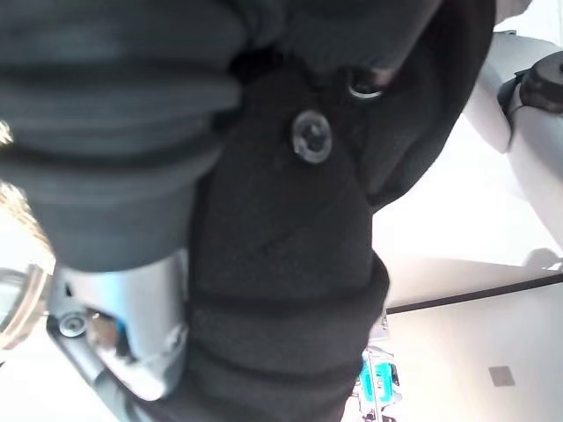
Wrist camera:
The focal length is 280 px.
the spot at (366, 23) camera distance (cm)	6.3
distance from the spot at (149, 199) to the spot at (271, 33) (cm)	4.8
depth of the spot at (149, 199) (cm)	6.3
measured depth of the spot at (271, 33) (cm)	6.5
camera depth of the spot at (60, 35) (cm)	4.8
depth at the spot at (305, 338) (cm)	7.1
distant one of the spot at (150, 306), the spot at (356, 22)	spot at (150, 306)
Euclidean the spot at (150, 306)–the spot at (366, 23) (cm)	9.2
